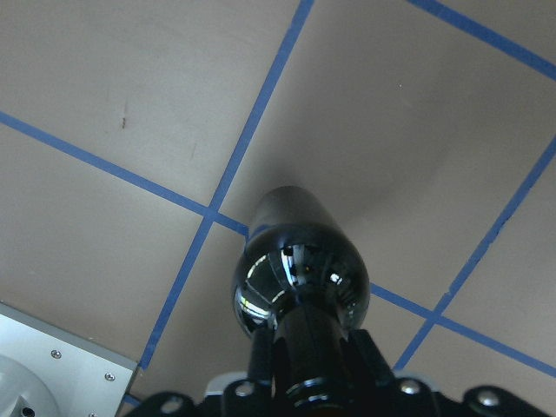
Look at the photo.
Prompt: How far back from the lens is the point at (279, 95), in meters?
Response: 0.342 meters

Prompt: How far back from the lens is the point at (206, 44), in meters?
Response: 0.333 meters

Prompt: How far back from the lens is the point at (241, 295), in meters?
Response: 0.197 meters

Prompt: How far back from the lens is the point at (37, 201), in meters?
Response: 0.384 meters

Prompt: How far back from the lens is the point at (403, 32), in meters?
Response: 0.323 meters

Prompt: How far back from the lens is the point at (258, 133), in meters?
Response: 0.353 meters

